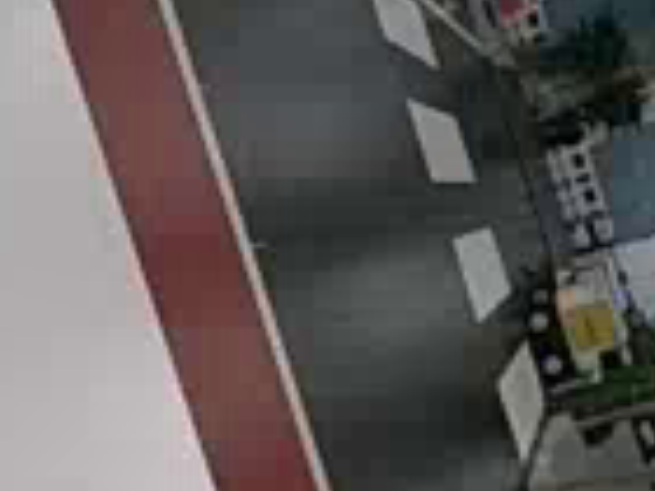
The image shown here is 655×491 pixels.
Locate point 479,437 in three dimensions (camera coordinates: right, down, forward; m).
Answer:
(0.805, 1.055, 5.725)

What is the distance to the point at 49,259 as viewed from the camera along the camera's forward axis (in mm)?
474

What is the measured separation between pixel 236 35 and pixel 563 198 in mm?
11408

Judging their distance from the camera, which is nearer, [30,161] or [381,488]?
[30,161]

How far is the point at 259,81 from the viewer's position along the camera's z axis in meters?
3.894

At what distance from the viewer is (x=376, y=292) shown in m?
4.607

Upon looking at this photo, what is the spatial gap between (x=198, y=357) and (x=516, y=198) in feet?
29.106

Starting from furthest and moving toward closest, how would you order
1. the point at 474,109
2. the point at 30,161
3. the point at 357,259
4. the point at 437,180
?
the point at 474,109 → the point at 437,180 → the point at 357,259 → the point at 30,161

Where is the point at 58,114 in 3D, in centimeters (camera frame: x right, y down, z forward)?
(-14.3, -7.0, 53.3)

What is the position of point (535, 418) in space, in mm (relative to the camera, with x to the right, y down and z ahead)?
(1517, 1314, 7955)

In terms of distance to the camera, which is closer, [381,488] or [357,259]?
[381,488]

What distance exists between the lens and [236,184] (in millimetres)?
3293

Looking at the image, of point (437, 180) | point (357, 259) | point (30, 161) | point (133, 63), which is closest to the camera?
point (30, 161)

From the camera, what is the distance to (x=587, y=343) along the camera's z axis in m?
8.774

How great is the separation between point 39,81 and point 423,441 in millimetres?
4198

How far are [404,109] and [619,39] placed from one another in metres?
8.098

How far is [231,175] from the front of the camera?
10.798 ft

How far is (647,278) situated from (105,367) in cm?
1474.5

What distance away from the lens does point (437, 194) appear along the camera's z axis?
6967mm

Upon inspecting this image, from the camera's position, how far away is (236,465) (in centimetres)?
260.0

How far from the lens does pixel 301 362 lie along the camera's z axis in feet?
10.987

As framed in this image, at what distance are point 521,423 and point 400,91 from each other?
2.425 metres

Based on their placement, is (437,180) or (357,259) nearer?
(357,259)
